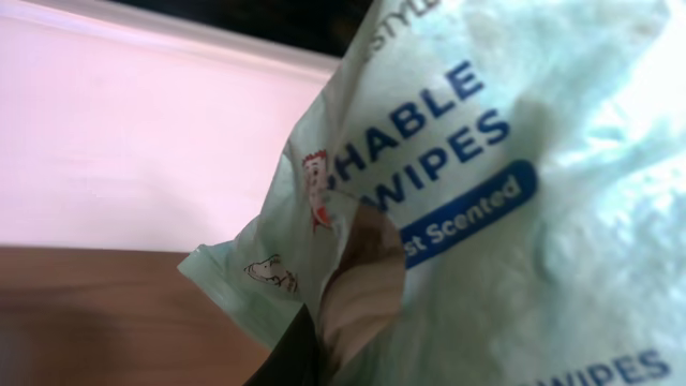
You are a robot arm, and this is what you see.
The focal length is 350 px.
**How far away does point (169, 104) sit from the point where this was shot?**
43.9 cm

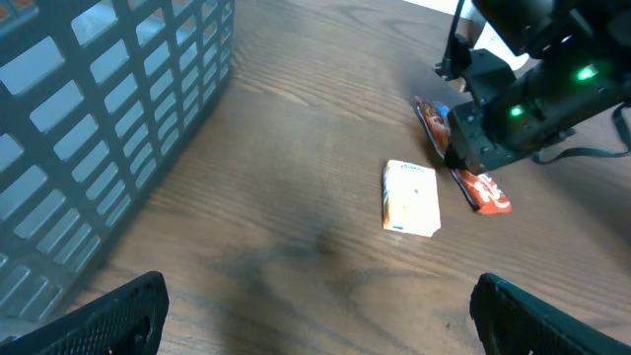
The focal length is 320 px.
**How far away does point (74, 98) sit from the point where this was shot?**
15.4 cm

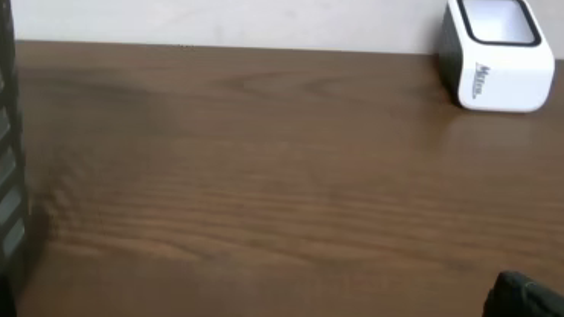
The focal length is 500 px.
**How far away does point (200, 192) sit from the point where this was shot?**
36.4 cm

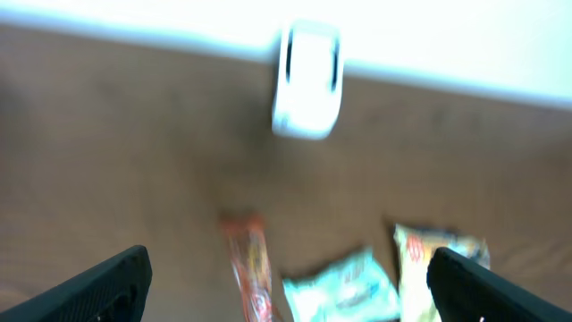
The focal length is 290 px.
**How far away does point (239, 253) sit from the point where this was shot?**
32.3 cm

